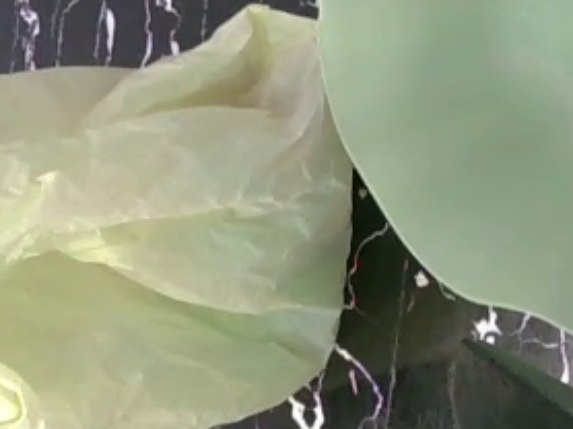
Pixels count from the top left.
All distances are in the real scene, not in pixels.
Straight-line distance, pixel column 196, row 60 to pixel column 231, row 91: 1.7 centimetres.
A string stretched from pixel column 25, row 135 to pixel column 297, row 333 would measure 13.7 centimetres.
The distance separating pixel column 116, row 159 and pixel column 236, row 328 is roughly 9.3 centimetres.
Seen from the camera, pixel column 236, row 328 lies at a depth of 32.4 centimetres.
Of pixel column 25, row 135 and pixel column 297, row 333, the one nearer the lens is pixel column 25, row 135.
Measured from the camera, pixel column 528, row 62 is 29.9 centimetres away.
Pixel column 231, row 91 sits 30.5 centimetres from the camera.
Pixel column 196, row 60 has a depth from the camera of 30.0 centimetres.
